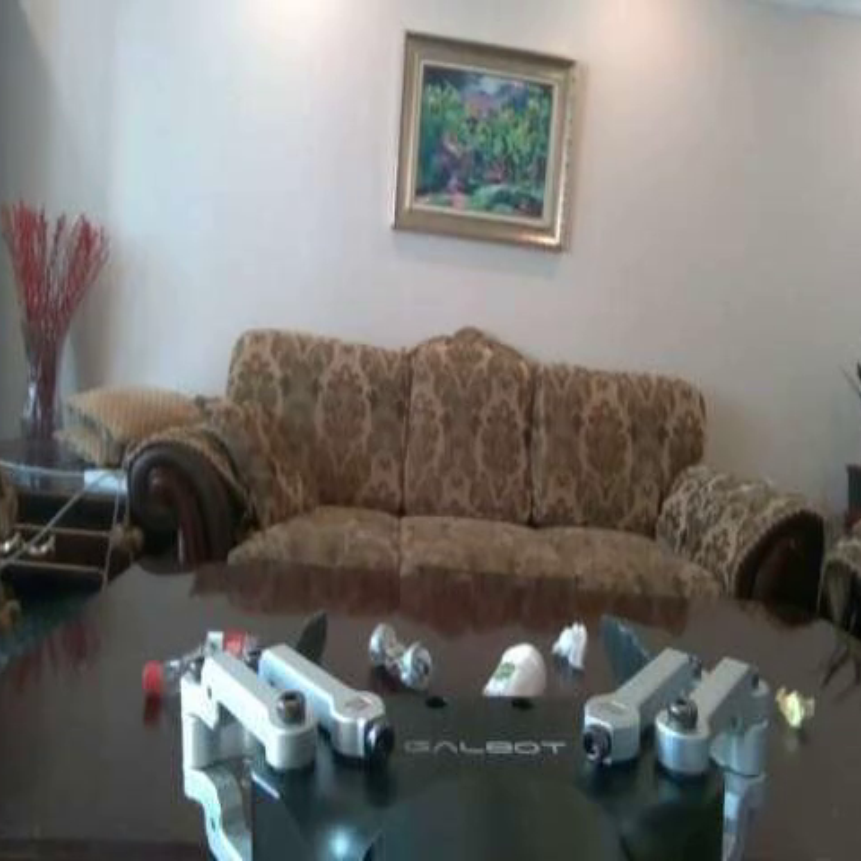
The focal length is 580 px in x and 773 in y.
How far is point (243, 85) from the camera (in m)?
2.72
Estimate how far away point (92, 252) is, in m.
2.64
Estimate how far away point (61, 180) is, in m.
2.68
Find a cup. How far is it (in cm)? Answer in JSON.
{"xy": [515, 671], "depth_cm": 90.3}
